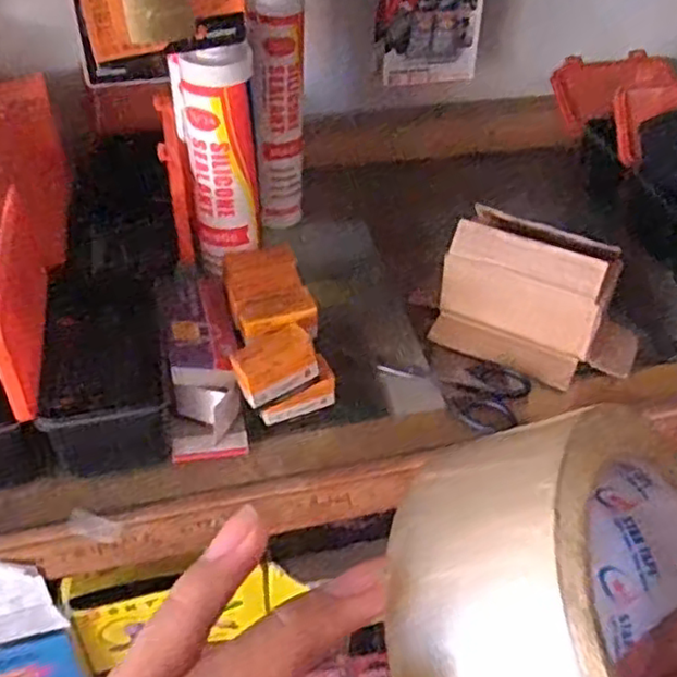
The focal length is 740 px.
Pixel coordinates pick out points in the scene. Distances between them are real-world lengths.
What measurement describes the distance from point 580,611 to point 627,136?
619mm

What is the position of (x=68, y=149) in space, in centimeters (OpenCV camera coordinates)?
(-25.1, -17.6, 68.4)

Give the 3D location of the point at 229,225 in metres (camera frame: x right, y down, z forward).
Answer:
(-0.079, -0.082, 0.535)

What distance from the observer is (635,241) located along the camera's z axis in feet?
2.292

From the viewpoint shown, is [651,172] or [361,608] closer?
[361,608]

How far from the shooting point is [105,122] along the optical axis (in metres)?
0.697

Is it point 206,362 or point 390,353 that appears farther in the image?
point 390,353

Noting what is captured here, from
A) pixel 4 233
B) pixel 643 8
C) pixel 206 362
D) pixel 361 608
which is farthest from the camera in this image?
pixel 643 8

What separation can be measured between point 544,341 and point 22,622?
1.342ft

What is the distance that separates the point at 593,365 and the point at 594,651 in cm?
44.6

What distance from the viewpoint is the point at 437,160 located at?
2.682 feet

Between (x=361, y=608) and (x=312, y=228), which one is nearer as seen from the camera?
(x=361, y=608)

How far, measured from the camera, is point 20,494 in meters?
0.487

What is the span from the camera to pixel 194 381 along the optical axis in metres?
0.492

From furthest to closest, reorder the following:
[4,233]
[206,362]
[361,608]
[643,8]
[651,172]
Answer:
1. [643,8]
2. [651,172]
3. [206,362]
4. [4,233]
5. [361,608]

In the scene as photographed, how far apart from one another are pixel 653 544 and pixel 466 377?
344 millimetres

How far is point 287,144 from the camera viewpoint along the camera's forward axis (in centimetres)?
65.7

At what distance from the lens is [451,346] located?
0.597 meters

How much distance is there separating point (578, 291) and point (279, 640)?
42.1 centimetres

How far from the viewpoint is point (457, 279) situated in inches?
22.55

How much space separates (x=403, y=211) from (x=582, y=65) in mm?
259

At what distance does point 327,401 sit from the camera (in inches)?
20.66

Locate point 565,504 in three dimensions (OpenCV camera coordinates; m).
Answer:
(0.049, 0.036, 0.161)
